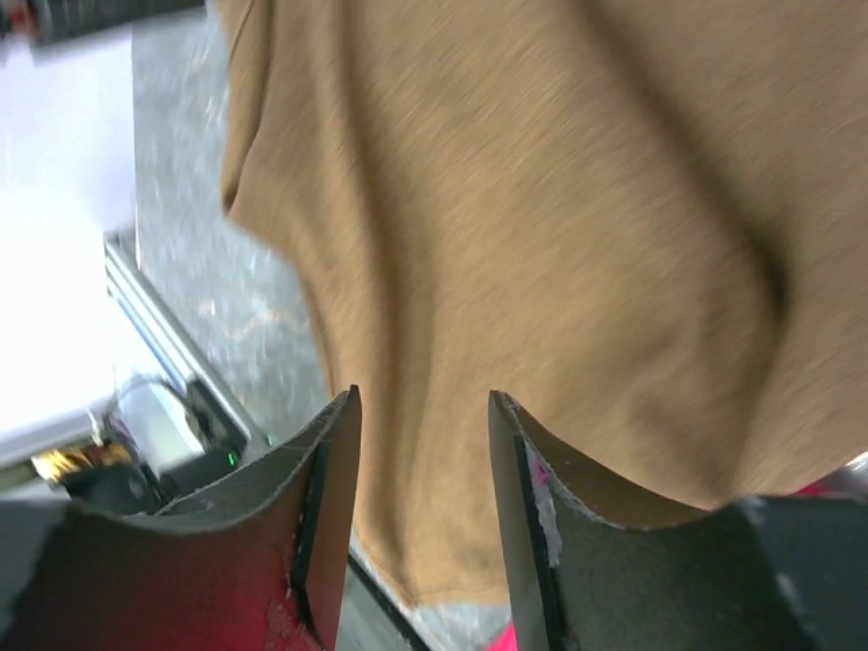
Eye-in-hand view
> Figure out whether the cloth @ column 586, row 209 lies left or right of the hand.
right
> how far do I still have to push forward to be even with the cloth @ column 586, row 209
8 cm
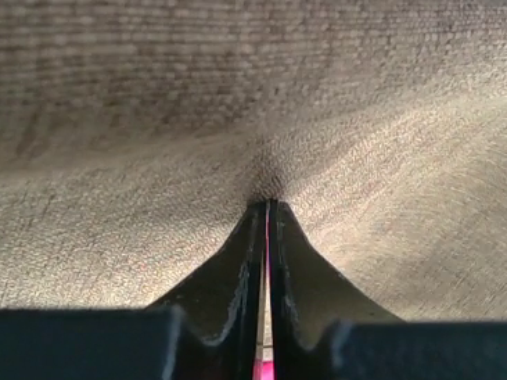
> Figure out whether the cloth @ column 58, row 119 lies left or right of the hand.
left
